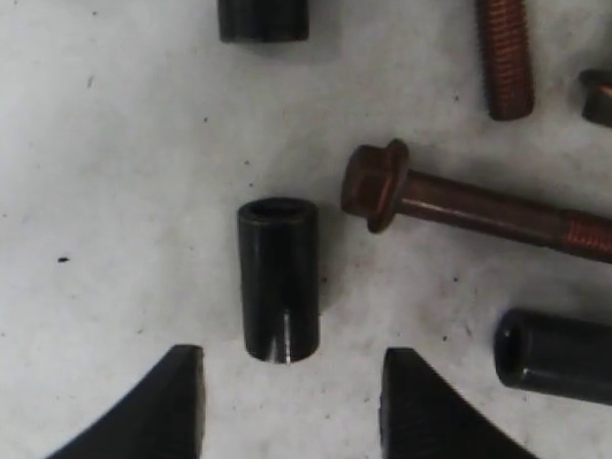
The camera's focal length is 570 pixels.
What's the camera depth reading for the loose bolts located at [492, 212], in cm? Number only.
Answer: 12.4
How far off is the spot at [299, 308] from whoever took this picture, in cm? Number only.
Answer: 12.4
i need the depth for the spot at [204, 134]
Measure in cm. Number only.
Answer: 12.6
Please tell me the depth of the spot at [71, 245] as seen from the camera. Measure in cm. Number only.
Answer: 13.5
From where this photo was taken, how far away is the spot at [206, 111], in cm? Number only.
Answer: 12.4
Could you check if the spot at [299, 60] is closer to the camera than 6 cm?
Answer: No
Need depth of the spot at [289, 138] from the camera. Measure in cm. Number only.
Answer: 12.6
